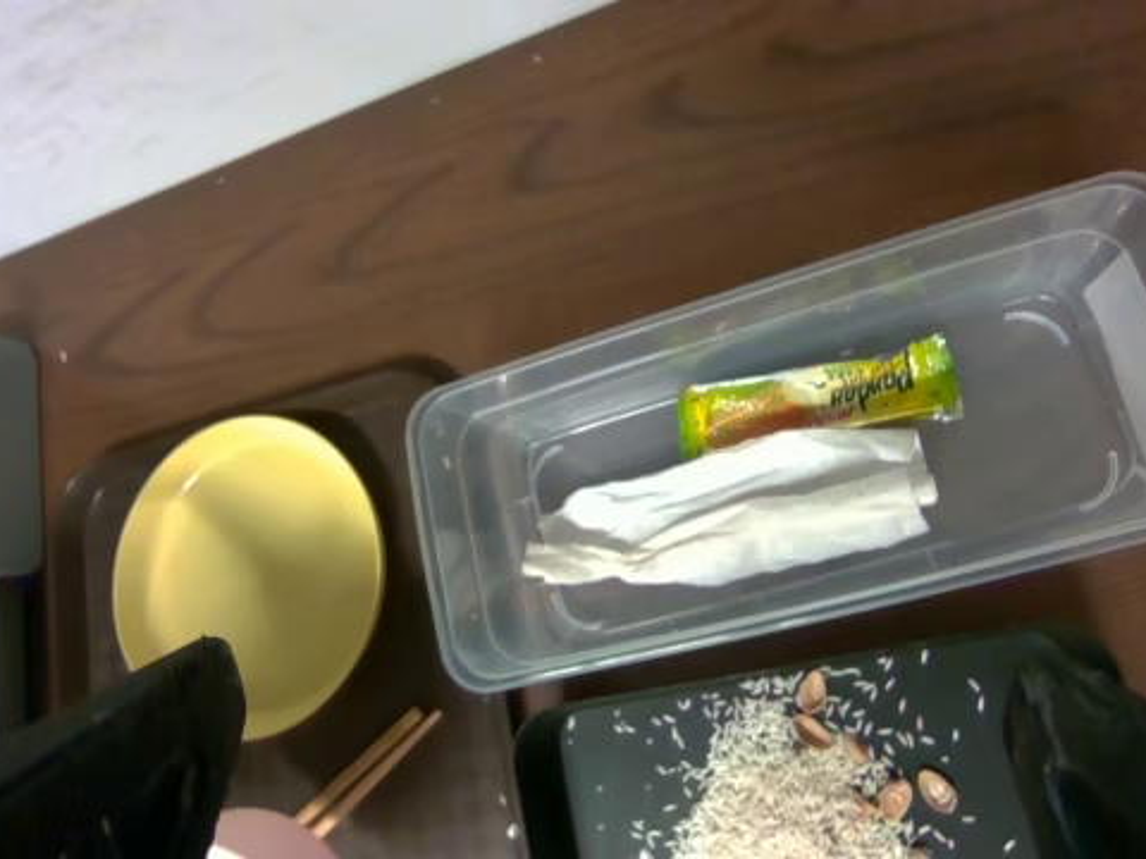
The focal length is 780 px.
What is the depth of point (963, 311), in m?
0.377
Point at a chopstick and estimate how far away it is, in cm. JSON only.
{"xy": [321, 814], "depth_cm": 42.9}
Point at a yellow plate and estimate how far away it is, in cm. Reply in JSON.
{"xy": [251, 538], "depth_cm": 47.3}
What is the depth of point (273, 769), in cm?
44.4
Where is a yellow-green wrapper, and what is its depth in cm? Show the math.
Location: (898, 385)
Edges: (682, 415), (954, 375)
Apparent size = sqrt((954 - 682)**2 + (415 - 375)**2) = 275 px
Real size ~ 12.8 cm
Depth = focal length * real size / apparent size = 780 * 12.8 / 275 = 36.3 cm
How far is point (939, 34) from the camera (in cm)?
41.2
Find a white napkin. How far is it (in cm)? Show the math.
Location: (803, 497)
Edges: (526, 560), (924, 468)
Apparent size = sqrt((924 - 526)**2 + (560 - 468)**2) = 408 px
Real size ~ 19.4 cm
Depth = focal length * real size / apparent size = 780 * 19.4 / 408 = 37.1 cm
